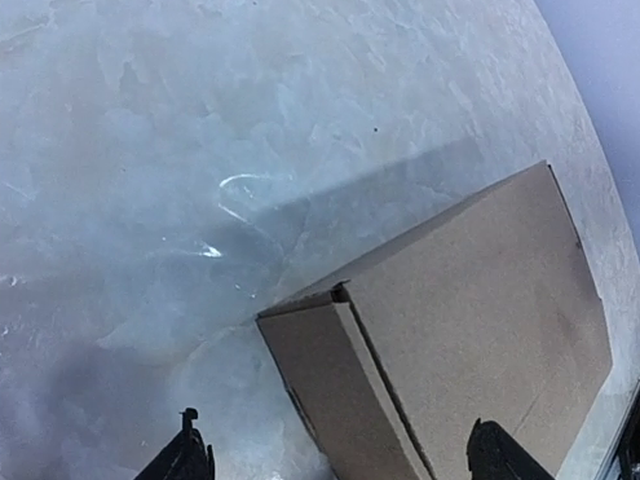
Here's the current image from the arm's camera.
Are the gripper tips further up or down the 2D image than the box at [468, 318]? down
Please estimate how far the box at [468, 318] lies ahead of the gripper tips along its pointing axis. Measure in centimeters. ~6.5 cm
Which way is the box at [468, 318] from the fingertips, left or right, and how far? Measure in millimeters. 48 mm to the right
